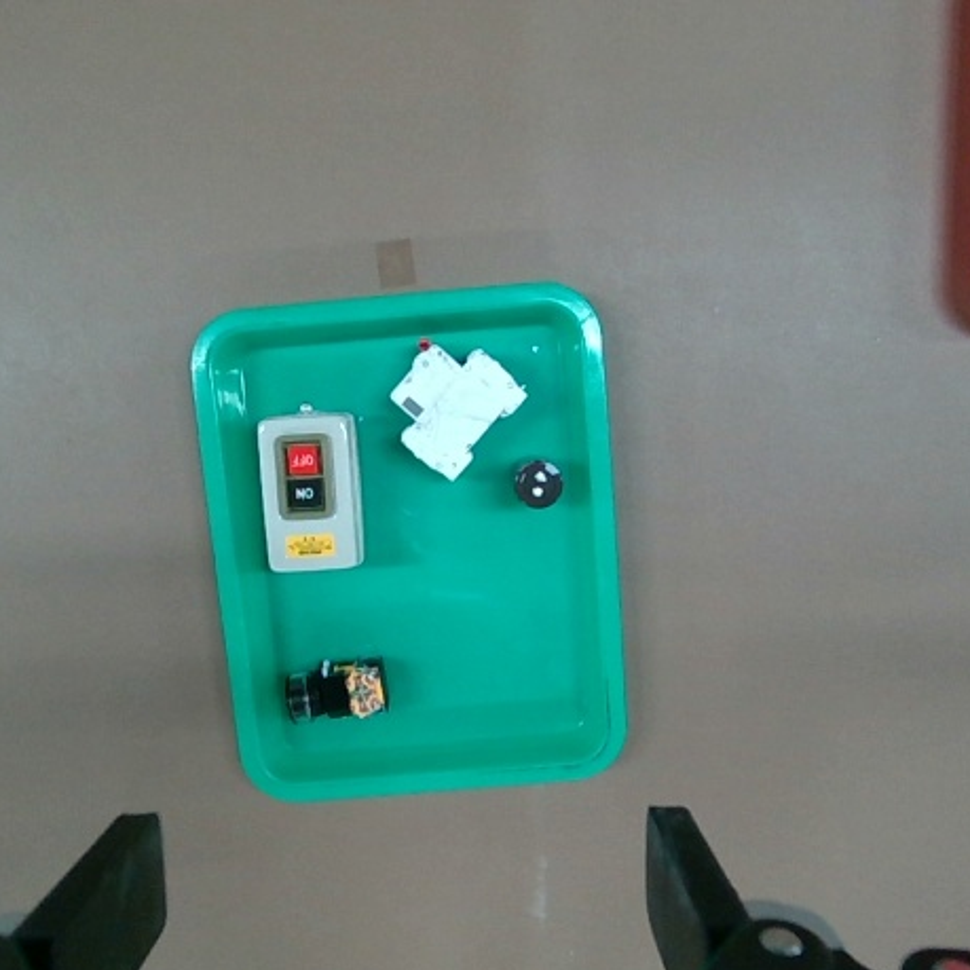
### Along the approach direction, how far must the gripper still advance to reach the green tray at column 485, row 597 (centimetres)? Leave out the unit.
40.3

### Should the jaws be shifted right to match up with the green tray? Write 1 for yes and 0 for no.
1

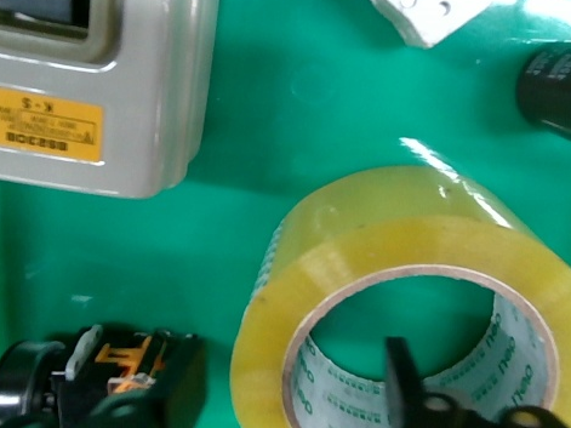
### Should the jaws be shifted right to match up with the tape? Write 1 for yes and 0 for no.
1

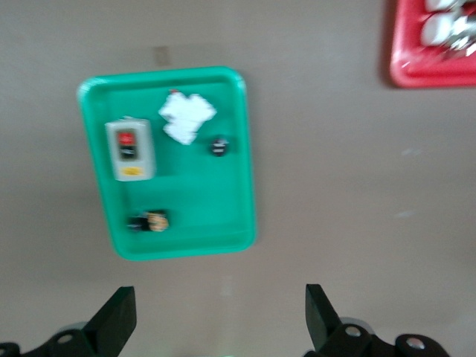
### Should the jaws be shifted right to match up with the green tray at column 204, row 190? Write 1 for yes and 0 for no.
0

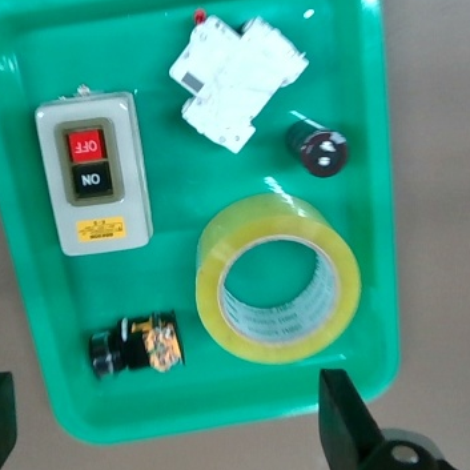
### Should the jaws be shifted right to match up with the green tray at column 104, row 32? Write 1 for yes and 0 for no.
0

